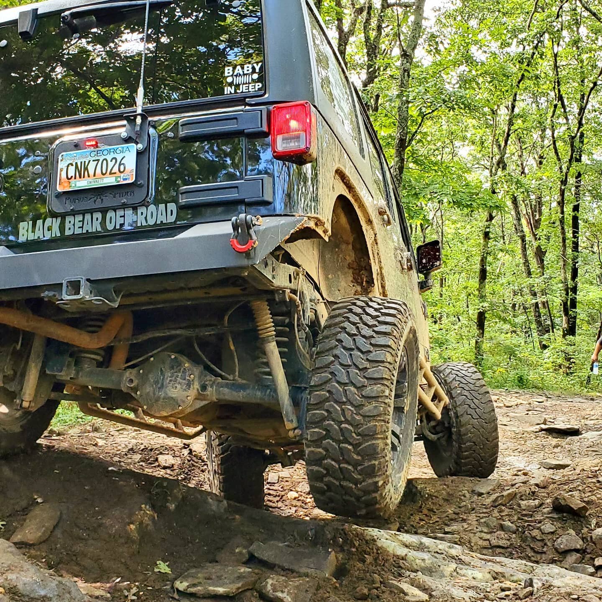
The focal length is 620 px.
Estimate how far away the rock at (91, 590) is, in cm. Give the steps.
Edge pixels: (76, 584), (111, 596)
True span ≈ 15.4 cm
Span in the image = √((111 − 76)² + (596 − 584)²) = 37 px
Distance from the camera = focal length × true span / span in the image = 620 × 15.4 / 37 = 258.1 cm
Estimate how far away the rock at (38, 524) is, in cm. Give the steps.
Edge pixels: (53, 504), (22, 545)
True span ≈ 25.4 cm
Span in the image = √((53 − 22)² + (545 − 504)²) = 51 px
Distance from the camera = focal length × true span / span in the image = 620 × 25.4 / 51 = 308.8 cm
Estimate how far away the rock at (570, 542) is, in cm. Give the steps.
Edge pixels: (553, 545), (582, 541)
True span ≈ 17.2 cm
Span in the image = √((582 − 553)² + (545 − 541)²) = 29 px
Distance from the camera = focal length × true span / span in the image = 620 × 17.2 / 29 = 367.7 cm
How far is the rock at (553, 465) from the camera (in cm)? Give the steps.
Edge pixels: (540, 463), (569, 466)
True span ≈ 27.0 cm
Span in the image = √((569 − 540)² + (466 − 463)²) = 29 px
Distance from the camera = focal length × true span / span in the image = 620 × 27.0 / 29 = 577.2 cm
